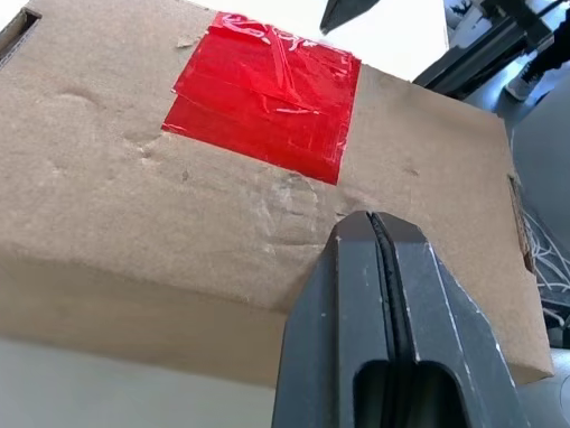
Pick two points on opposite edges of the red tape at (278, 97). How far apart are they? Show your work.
Actual span ≈ 4.8 cm
Opposite edges: (185, 67), (349, 120)
Span in pixels = √((349 - 185)² + (120 - 67)²) = 172 px
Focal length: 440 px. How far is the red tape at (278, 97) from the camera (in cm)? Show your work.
Depth = focal length × actual span / span in pixels = 440 × 4.8 / 172 = 12.3 cm
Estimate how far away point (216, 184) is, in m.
0.103
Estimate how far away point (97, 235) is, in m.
0.087
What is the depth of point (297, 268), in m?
0.097
